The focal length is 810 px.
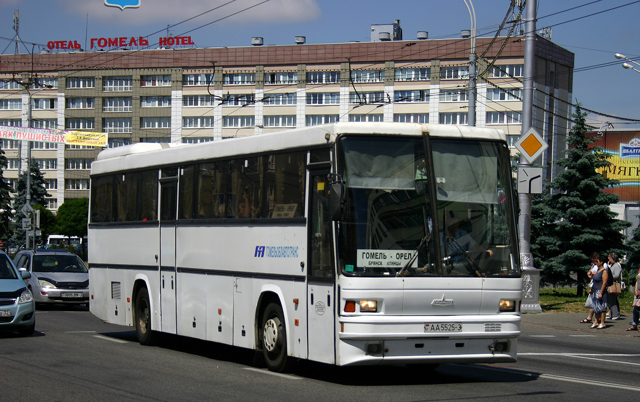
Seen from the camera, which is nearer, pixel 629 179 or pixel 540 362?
pixel 540 362

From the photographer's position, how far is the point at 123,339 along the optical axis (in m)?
15.4

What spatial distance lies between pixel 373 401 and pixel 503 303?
2.22 meters

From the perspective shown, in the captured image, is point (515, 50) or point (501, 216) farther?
point (515, 50)

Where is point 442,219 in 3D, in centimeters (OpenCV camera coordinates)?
(140, 22, 930)

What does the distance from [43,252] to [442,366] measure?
52.5ft

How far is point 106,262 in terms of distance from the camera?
15.8 meters

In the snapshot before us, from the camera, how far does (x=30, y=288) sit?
74.1 ft

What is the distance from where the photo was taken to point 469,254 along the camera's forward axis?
30.9 ft

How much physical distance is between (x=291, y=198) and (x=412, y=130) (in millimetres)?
1768

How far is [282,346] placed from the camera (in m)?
10.3

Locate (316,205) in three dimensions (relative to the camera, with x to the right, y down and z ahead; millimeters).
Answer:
(-45, 57, 9711)

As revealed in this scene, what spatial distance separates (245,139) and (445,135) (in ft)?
10.1

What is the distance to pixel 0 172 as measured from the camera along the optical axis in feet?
245

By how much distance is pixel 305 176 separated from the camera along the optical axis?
996 cm

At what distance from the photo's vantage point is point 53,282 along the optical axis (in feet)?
73.4

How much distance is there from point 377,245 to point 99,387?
11.6 feet

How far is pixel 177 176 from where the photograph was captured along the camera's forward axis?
13297mm

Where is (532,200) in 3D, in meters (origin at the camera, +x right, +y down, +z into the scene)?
(9.20, -0.03, 35.12)

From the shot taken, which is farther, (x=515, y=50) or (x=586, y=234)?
(x=515, y=50)

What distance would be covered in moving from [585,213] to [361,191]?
2466 cm

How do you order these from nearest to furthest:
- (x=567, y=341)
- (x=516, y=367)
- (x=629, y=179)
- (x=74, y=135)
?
1. (x=516, y=367)
2. (x=567, y=341)
3. (x=74, y=135)
4. (x=629, y=179)

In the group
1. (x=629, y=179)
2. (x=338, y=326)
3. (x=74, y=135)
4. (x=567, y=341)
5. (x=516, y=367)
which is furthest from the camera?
(x=629, y=179)
